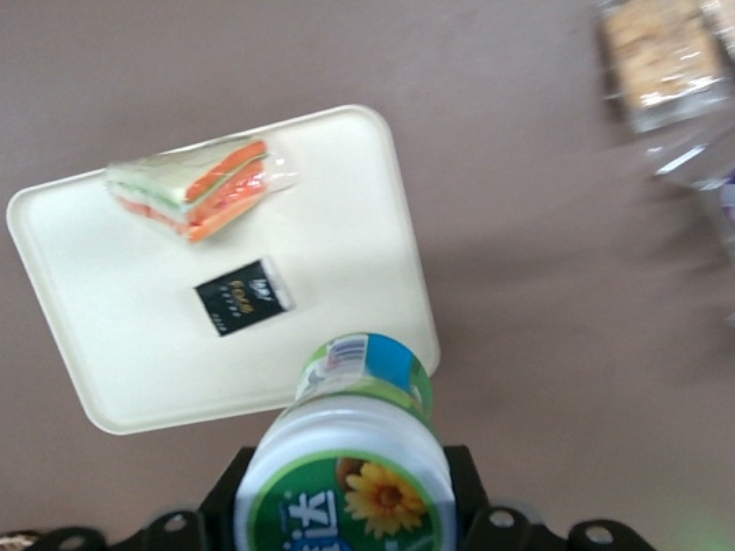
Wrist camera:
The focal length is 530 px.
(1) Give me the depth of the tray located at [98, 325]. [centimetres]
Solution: Around 54.3cm
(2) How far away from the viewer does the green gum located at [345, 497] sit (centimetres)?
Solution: Around 12.2cm
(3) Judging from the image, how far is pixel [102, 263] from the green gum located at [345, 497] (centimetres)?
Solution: Around 48.1cm
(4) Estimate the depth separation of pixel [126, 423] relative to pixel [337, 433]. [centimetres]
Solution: Around 44.9cm
